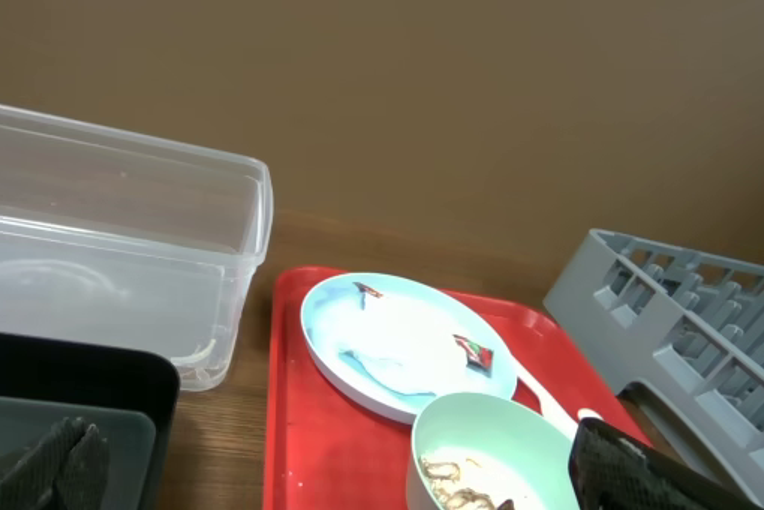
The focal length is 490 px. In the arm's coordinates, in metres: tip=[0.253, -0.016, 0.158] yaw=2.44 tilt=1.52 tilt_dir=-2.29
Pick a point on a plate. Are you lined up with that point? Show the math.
Plate: pixel (384, 353)
Where the gripper would land if it went straight down: below the image
Offset right in the image: about 0.082 m
Offset up in the image: about 0.253 m
Image right, in the arm's axes = (cos(yaw), sin(yaw)) = (cos(2.44), sin(2.44)) = (-0.764, 0.645)
Image up, in the arm's axes = (-sin(yaw), cos(yaw)) = (-0.645, -0.764)
Move = offset right * image right + offset up * image up = 0.082 * (-0.764, 0.645) + 0.253 * (-0.645, -0.764) = (-0.226, -0.140) m
New position = tip + move = (0.253, -0.016) + (-0.226, -0.140) = (0.027, -0.156) m
Length of the move = sqrt((-0.226)^2 + (-0.140)^2) = 0.266 m
Lined up (within 0.02 m)? 0.266 >= 0.02, so no
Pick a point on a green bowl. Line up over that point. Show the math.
Green bowl: pixel (459, 437)
Where the gripper would land if it went straight down: below the image
Offset right in the image: about 0.122 m
Offset up in the image: about 0.161 m
Image right, in the arm's axes = (cos(yaw), sin(yaw)) = (cos(2.44), sin(2.44)) = (-0.764, 0.645)
Image up, in the arm's axes = (-sin(yaw), cos(yaw)) = (-0.645, -0.764)
Move = offset right * image right + offset up * image up = 0.122 * (-0.764, 0.645) + 0.161 * (-0.645, -0.764) = (-0.197, -0.044) m
New position = tip + move = (0.253, -0.016) + (-0.197, -0.044) = (0.056, -0.060) m
Length of the move = sqrt((-0.197)^2 + (-0.044)^2) = 0.202 m
Lined up already (within 0.02 m)? 0.202 >= 0.02, so no
